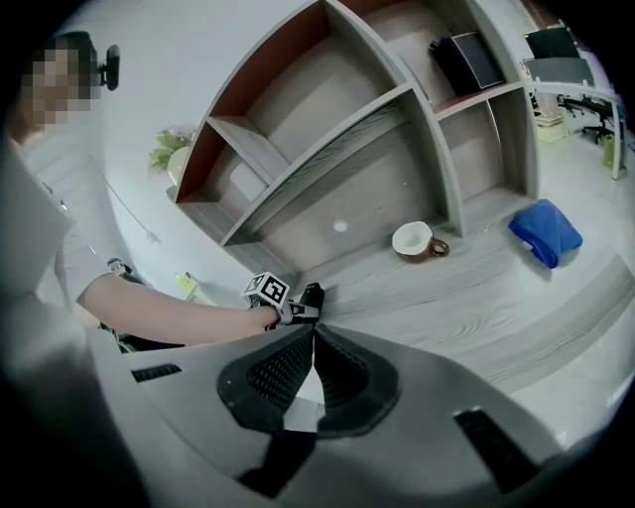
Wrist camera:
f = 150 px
Operator: Camera-wise, the telephone at x=311, y=295 or the surface at x=221, y=299, which is closer?
Robot: The telephone at x=311, y=295
Operator: The surface at x=261, y=207 is how far from the camera?
Robot: ~46.6 centimeters
Operator: Do you think the surface at x=385, y=214 or the surface at x=445, y=191 is closer to the camera?
Robot: The surface at x=445, y=191
